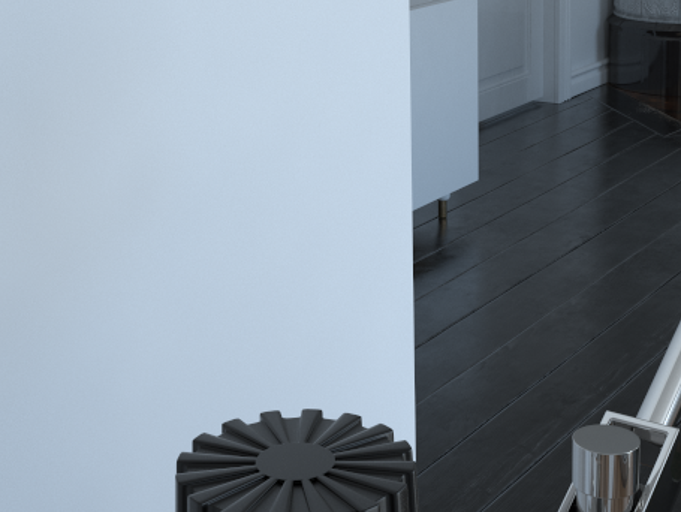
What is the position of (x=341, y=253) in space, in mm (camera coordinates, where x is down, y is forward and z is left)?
(-2, 644, -1)

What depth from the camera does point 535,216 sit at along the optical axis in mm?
4327

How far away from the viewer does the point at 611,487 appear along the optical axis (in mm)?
258

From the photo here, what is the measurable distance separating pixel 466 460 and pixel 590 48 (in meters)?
3.83

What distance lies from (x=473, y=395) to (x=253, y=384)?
2482mm

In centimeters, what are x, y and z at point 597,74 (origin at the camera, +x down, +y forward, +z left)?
(-87, 627, -123)

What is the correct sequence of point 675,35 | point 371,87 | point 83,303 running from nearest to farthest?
1. point 83,303
2. point 371,87
3. point 675,35

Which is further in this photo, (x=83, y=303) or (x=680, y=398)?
(x=83, y=303)

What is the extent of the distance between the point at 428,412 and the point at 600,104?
329 cm

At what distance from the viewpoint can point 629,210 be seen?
4.37m

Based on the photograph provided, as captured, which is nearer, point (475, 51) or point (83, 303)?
point (83, 303)

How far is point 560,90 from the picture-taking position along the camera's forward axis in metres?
5.94

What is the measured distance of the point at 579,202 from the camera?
14.7 feet

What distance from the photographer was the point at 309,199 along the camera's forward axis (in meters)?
0.61

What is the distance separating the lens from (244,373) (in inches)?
23.5

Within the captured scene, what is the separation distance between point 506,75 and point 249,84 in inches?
206

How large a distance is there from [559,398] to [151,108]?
8.52ft

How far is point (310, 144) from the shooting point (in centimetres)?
61

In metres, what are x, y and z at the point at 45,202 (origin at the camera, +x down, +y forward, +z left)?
(-0.02, 0.48, 0.11)

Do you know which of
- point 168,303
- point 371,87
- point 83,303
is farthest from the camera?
point 371,87

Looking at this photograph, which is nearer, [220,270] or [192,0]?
[192,0]

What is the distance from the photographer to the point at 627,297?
3.62 metres

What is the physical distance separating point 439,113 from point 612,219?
697 millimetres
